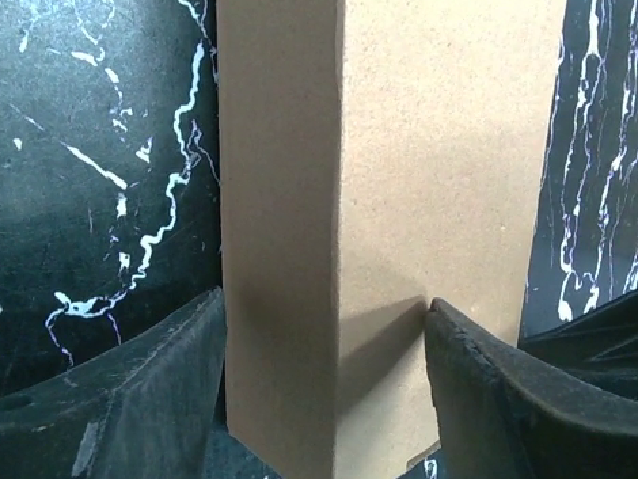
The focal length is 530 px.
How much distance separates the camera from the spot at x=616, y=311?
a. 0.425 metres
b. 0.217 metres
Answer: b
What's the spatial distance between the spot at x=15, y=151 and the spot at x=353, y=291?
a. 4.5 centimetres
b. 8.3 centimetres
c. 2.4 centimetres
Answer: b
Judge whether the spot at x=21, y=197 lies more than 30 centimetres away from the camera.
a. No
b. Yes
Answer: a
